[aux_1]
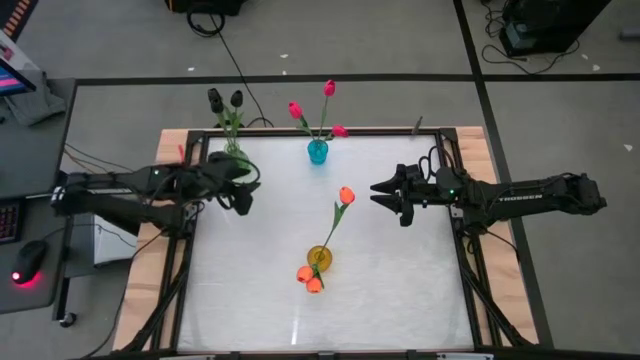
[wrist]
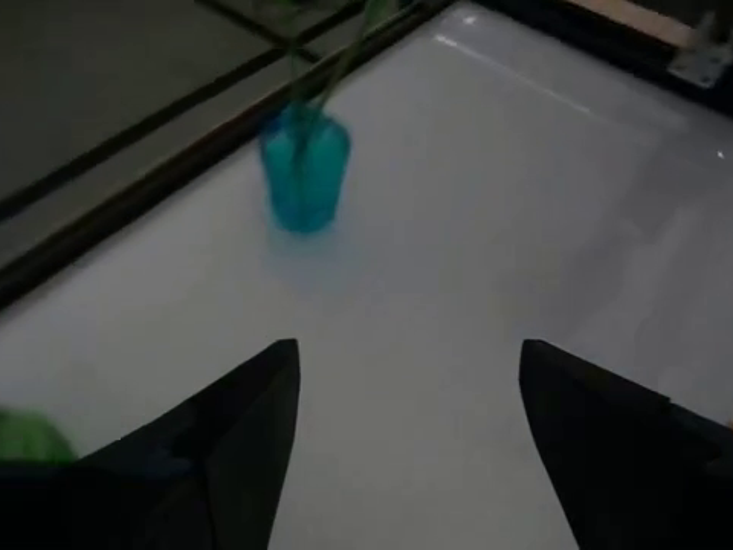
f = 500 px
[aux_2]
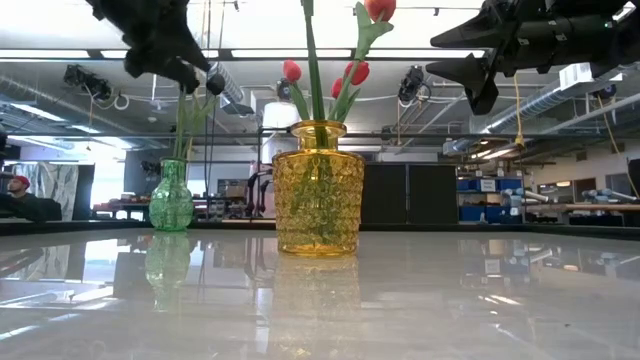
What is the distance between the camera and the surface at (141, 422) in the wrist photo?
Around 31.8 cm.
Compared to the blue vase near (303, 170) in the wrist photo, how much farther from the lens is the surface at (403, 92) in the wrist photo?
Around 18.8 cm.
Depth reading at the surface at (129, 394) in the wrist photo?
Around 32.8 cm.
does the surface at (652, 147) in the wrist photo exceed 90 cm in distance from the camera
No.
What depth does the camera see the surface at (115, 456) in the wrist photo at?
Around 5.9 cm.
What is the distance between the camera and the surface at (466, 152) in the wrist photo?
Around 50.2 cm.
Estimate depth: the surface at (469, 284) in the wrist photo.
Around 40.6 cm.
